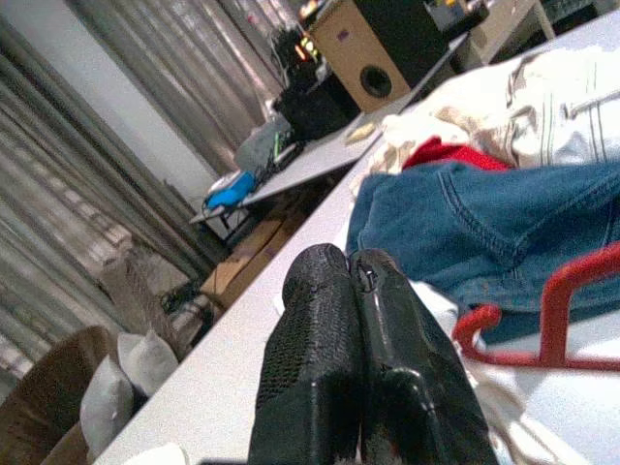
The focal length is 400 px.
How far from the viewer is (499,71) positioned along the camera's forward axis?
50.3cm

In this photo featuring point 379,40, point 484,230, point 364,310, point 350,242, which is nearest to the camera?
point 364,310

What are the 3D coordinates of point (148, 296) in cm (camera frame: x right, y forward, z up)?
(-56.4, 135.4, -21.7)

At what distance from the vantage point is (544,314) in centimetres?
12.3

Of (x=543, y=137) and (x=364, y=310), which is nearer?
(x=364, y=310)

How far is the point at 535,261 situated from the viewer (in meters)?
0.31

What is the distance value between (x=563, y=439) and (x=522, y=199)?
0.16m

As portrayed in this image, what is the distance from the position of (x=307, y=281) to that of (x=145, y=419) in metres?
0.70

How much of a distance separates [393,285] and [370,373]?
0.02 meters

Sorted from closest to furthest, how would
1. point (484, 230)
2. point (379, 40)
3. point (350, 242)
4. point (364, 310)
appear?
point (364, 310) < point (484, 230) < point (350, 242) < point (379, 40)

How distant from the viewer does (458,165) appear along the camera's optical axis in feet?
1.30

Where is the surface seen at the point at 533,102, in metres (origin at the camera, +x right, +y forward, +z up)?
(0.209, 0.367, 0.125)

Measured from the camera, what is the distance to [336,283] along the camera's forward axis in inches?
2.96

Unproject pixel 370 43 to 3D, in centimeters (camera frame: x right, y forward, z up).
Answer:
(16.9, 111.7, 54.9)

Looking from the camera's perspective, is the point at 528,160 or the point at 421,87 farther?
the point at 421,87

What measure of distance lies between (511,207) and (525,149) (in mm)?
100

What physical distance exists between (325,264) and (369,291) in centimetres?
1.2

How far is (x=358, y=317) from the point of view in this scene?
70mm

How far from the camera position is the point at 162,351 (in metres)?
1.30

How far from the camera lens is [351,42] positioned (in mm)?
1159

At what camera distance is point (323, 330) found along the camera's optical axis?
0.209 feet

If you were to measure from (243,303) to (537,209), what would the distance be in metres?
0.57

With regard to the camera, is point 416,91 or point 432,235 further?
point 416,91
